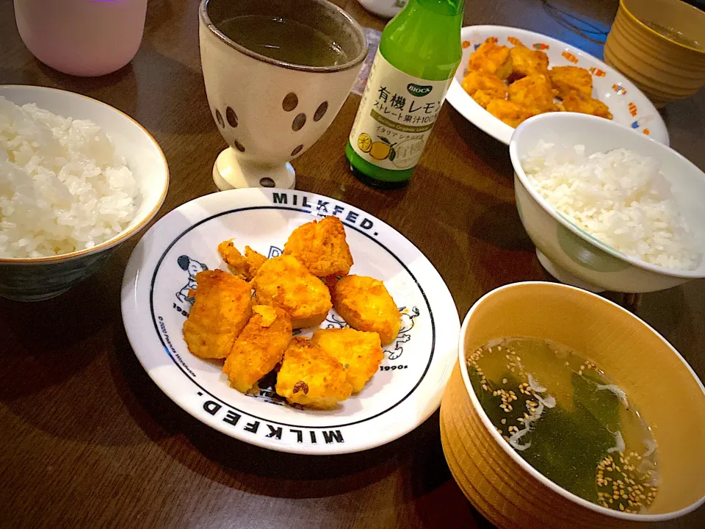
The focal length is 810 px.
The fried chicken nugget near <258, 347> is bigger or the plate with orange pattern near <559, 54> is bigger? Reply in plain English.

The plate with orange pattern, at its longest.

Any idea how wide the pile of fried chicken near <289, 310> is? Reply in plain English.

I'd say 10.7 centimetres.

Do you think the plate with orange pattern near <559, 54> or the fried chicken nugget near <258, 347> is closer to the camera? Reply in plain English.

The fried chicken nugget is nearer.

